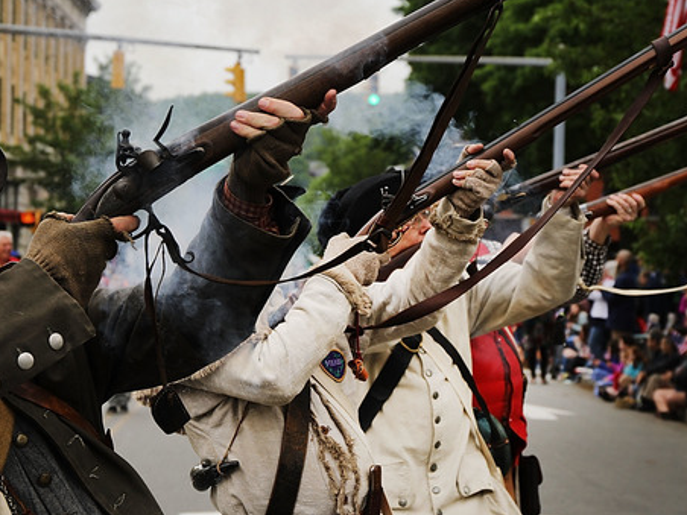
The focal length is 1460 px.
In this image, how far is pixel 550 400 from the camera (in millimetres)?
22677

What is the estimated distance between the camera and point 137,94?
12.0ft

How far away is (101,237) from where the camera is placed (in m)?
2.78

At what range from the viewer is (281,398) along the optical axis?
358 centimetres

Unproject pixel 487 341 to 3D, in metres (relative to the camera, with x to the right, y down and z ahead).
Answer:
(0.55, 0.32, 5.61)

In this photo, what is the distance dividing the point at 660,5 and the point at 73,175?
17434mm

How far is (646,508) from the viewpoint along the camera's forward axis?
12.3m

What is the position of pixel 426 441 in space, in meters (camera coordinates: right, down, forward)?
(0.26, 0.57, 4.52)

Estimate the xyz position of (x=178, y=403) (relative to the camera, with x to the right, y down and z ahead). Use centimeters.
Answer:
(-41, 37, 364)

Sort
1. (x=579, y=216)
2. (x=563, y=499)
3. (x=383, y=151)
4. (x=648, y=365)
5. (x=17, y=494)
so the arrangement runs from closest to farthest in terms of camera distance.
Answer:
(x=17, y=494) → (x=579, y=216) → (x=383, y=151) → (x=563, y=499) → (x=648, y=365)

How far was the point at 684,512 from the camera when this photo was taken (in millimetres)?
12029

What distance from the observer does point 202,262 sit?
120 inches

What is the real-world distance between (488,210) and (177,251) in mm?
1775

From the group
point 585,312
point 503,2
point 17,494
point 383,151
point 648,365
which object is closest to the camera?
point 17,494

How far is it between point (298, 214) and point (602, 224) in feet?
6.23

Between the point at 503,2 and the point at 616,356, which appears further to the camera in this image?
the point at 616,356

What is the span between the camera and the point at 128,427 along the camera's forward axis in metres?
17.3

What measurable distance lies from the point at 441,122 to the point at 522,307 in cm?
143

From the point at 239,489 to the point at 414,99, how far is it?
2009mm

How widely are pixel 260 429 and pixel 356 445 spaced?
0.29 m

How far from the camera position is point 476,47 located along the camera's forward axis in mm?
3248

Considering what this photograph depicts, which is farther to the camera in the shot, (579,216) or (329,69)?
(579,216)

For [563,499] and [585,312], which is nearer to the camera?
[563,499]
